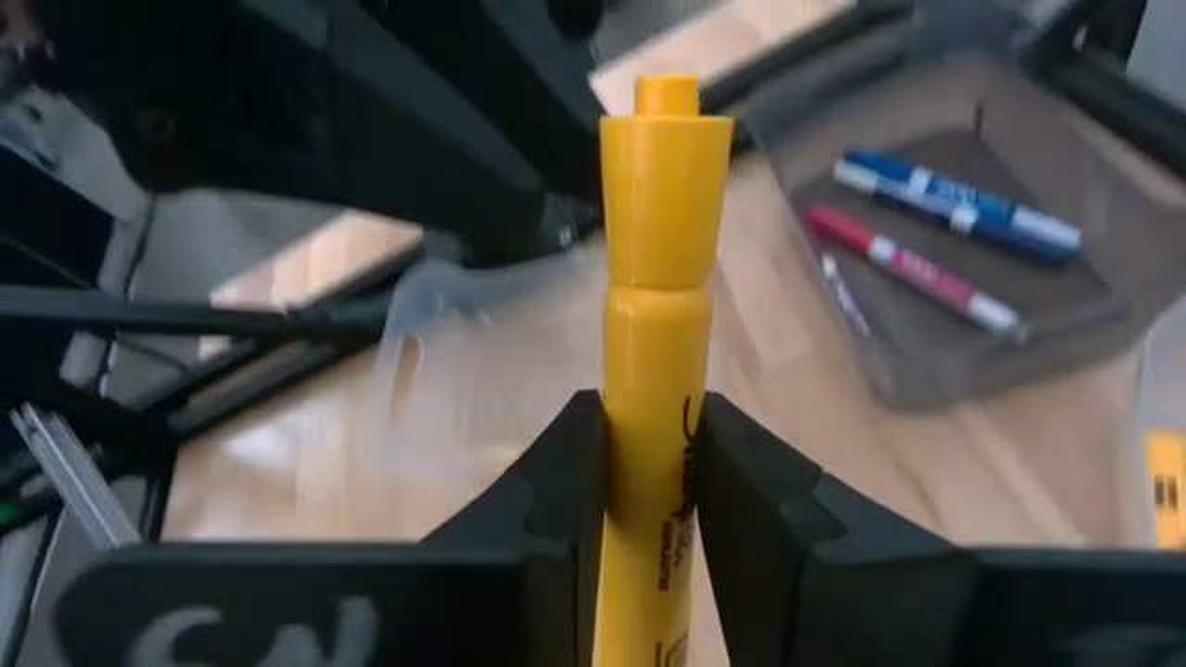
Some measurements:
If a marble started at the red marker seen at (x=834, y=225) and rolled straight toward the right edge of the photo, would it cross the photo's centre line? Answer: No.
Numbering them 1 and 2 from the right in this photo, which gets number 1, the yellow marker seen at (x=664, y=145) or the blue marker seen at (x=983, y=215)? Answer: The blue marker.
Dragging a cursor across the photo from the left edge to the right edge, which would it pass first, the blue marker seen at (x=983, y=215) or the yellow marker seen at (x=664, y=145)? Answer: The yellow marker.
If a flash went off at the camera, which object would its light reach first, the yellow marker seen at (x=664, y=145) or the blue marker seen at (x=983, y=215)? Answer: The yellow marker.
